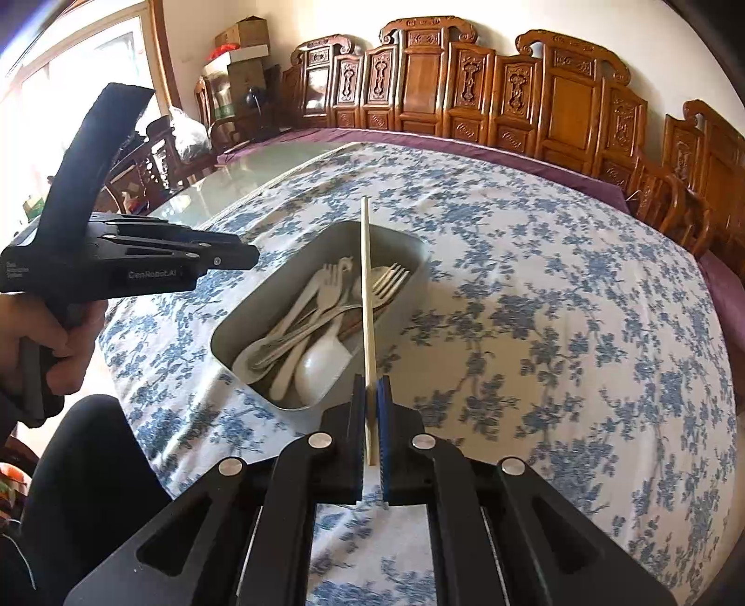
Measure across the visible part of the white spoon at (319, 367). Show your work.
Physical span ≈ 5.8 cm
Endpoints: (298, 395), (340, 341)
Span in the image = √((340 - 298)² + (395 - 341)²) = 68 px
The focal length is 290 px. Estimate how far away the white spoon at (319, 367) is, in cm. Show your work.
Depth = focal length × physical span / span in the image = 290 × 5.8 / 68 = 24.7 cm
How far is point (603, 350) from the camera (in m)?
0.231
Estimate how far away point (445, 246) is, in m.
0.359
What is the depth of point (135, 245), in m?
0.108
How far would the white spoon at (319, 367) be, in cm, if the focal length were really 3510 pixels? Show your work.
Depth = focal length × physical span / span in the image = 3510 × 5.8 / 68 = 299.4 cm
